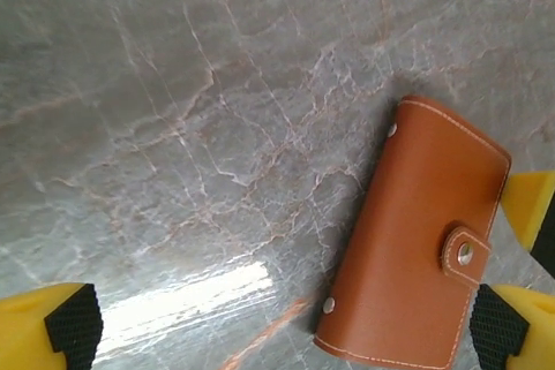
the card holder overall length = 10.5 cm.
